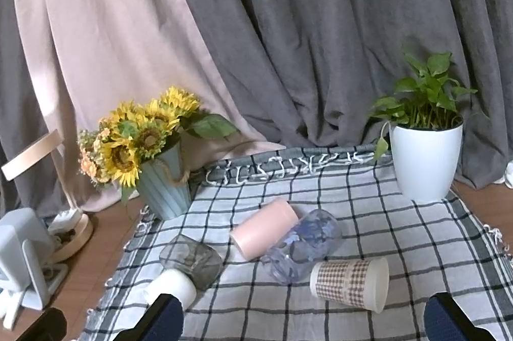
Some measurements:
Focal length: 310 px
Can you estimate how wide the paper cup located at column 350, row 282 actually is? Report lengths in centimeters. 6 cm
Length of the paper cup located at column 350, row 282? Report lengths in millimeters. 104 mm
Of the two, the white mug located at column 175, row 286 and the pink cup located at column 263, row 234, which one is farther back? the pink cup
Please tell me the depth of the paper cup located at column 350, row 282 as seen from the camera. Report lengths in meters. 0.38 m
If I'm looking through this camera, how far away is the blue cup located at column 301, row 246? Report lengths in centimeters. 44 cm
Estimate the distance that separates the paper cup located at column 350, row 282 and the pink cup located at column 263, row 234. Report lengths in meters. 0.18 m
